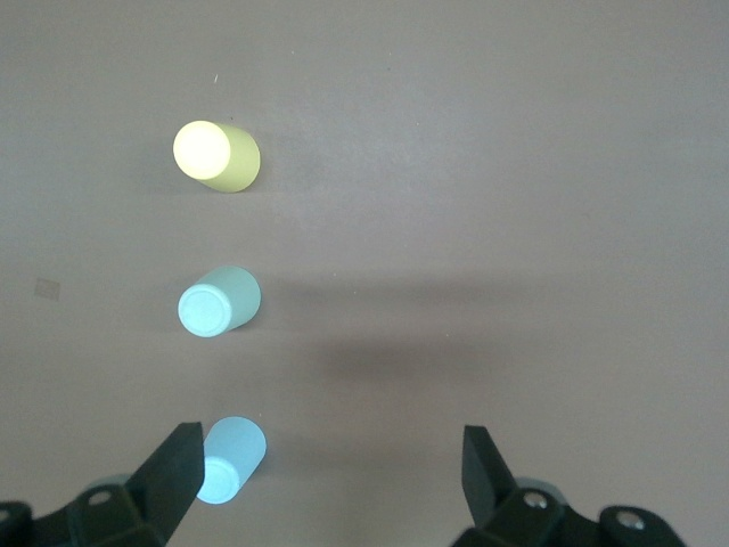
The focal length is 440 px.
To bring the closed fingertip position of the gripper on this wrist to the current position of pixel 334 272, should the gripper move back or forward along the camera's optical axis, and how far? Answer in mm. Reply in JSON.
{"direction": "forward", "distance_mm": 364}

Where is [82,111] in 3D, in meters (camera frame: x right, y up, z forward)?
(-0.329, 0.190, 0.504)

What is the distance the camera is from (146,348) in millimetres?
544

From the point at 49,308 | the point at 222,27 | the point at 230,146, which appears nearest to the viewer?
the point at 230,146

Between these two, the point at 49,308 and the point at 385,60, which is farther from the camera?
the point at 49,308

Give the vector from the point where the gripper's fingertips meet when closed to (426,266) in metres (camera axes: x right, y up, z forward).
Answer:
(0.081, 0.071, 0.361)

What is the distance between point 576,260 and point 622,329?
10.5 centimetres

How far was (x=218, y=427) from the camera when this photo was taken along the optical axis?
1.788ft

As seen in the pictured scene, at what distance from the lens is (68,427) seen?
561 millimetres

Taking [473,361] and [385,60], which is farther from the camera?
[473,361]

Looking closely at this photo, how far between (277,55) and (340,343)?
0.34 meters

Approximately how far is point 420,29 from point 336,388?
430 mm

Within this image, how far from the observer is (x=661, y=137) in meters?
0.50

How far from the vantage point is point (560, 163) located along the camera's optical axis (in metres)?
0.51

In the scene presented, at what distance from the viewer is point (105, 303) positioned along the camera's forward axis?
1.761 ft

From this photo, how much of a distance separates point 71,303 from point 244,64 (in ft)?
1.17

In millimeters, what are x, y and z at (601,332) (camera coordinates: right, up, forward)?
(286, -69, 534)

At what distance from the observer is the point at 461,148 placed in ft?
1.66

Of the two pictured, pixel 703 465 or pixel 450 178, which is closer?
pixel 450 178

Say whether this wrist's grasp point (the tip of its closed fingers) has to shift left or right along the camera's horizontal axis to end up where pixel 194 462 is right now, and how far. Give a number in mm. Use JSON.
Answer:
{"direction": "left", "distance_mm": 46}

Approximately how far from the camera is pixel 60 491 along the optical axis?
57.3 centimetres

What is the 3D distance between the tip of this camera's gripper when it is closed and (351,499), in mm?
468

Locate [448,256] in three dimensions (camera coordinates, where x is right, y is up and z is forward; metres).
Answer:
(0.096, 0.022, 0.523)

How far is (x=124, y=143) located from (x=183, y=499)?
1.616 feet

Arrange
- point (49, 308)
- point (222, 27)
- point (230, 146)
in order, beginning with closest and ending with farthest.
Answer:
1. point (230, 146)
2. point (222, 27)
3. point (49, 308)

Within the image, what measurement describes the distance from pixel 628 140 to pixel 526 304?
220 mm

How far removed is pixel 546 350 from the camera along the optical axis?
53.8cm
